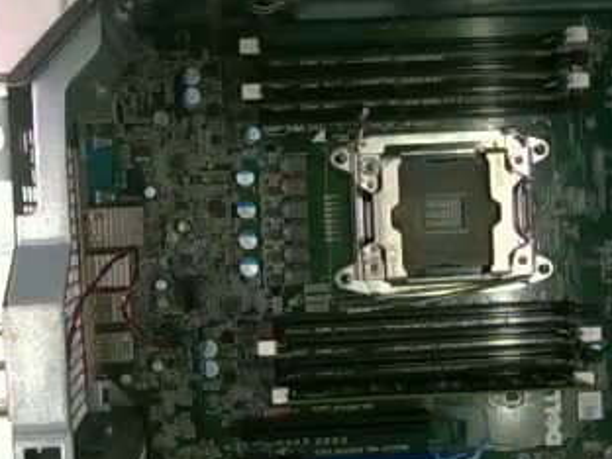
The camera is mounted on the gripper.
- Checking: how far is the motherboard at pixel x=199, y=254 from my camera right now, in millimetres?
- 354 mm
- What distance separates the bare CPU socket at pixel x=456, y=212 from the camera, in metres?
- 0.365 m
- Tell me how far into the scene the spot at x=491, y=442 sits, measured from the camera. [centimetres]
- 37.1 cm
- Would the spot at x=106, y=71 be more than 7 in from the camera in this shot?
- Yes
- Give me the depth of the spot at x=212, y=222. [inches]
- 14.0 in
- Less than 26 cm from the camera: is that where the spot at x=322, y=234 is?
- No
